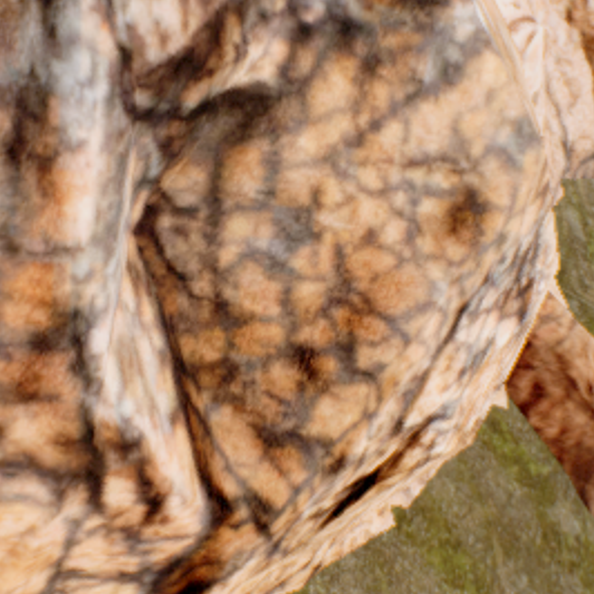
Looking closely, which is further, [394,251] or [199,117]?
[394,251]

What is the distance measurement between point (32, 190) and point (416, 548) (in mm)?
9937

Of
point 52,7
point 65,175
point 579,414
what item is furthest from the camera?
point 579,414

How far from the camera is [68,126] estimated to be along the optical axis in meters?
3.59

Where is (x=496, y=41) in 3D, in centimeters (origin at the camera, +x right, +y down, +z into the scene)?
(169, -218, 603)

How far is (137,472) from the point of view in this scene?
4.79 m

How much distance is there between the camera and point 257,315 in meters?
5.51

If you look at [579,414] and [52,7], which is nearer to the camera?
[52,7]

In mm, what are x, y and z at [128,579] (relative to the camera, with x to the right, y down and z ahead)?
(-1311, 2167, 5589)

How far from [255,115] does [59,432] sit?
2.54 meters

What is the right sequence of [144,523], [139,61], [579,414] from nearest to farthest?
[139,61] < [144,523] < [579,414]

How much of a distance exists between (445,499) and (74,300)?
396 inches

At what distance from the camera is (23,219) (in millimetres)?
3533

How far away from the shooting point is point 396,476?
796 cm

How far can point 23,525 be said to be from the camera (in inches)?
181

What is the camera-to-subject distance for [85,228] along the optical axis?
391cm

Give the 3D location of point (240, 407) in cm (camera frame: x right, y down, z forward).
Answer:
(-45, 85, 558)

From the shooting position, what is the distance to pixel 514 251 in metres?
6.46

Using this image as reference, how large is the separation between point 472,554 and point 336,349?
8.25 meters

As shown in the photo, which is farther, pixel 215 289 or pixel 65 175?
pixel 215 289

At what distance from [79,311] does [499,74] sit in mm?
3734

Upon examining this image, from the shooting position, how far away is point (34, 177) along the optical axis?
3.49 metres

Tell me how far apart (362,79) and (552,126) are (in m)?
16.7
